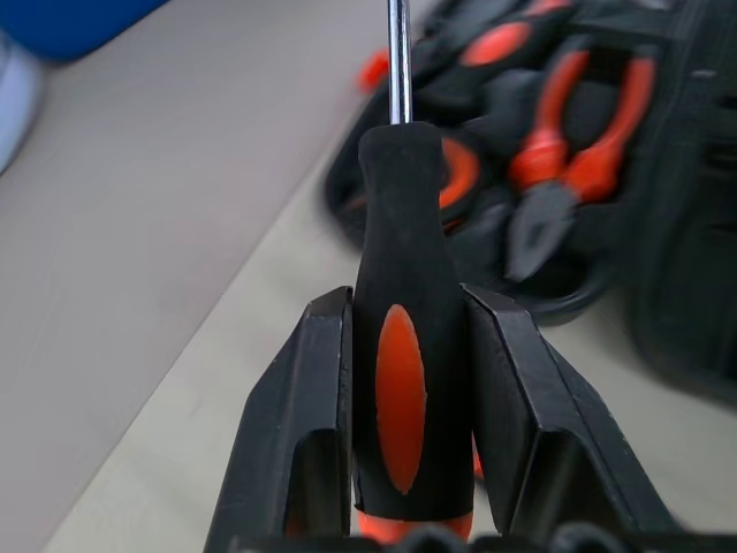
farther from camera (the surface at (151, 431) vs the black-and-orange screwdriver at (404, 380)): surface at (151, 431)
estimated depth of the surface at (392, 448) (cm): 7.6
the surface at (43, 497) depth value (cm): 21.3
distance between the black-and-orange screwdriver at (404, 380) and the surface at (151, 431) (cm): 18.8
